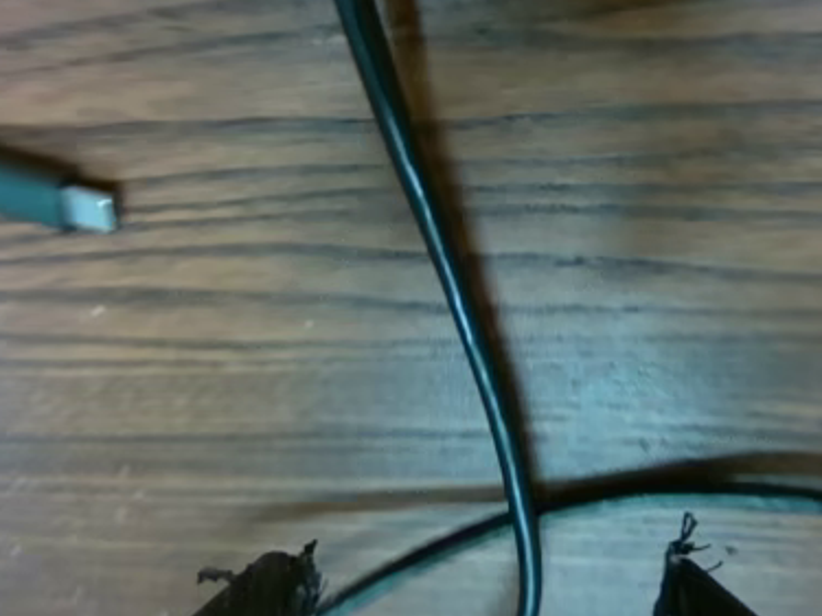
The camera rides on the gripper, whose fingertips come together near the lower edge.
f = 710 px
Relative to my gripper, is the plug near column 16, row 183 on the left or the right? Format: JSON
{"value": "left"}
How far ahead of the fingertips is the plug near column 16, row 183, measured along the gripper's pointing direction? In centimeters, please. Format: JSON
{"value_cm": 4.4}
